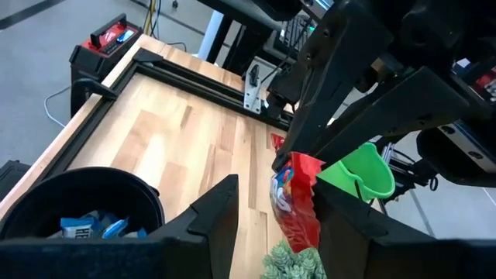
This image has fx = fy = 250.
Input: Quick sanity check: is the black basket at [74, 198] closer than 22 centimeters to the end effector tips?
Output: no
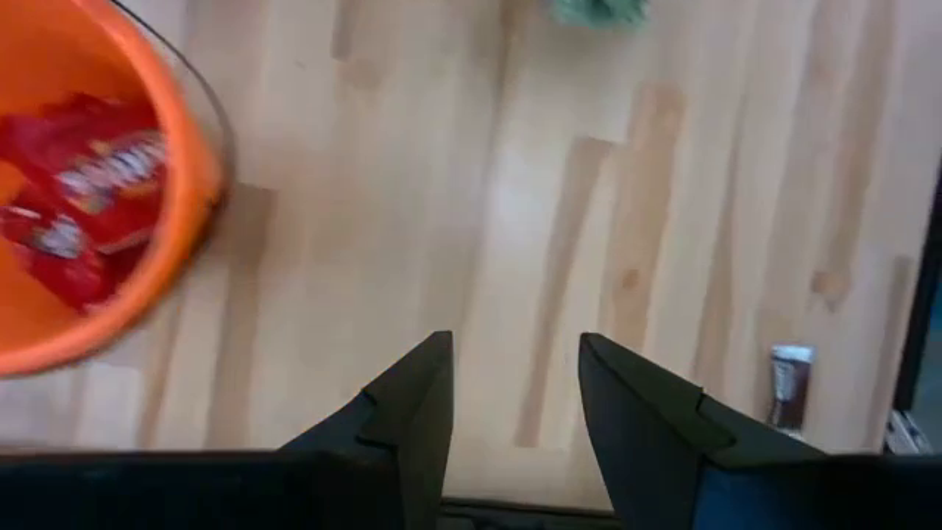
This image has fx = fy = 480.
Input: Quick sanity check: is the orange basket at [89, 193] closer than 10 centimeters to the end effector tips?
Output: no
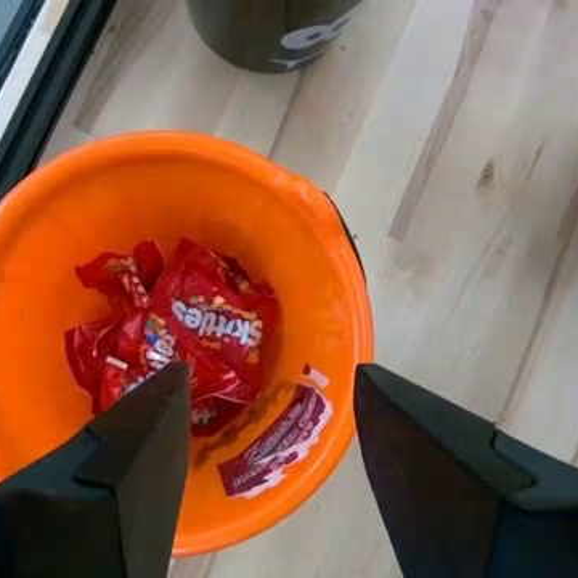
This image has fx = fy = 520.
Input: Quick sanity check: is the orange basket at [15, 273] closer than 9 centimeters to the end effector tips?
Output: no
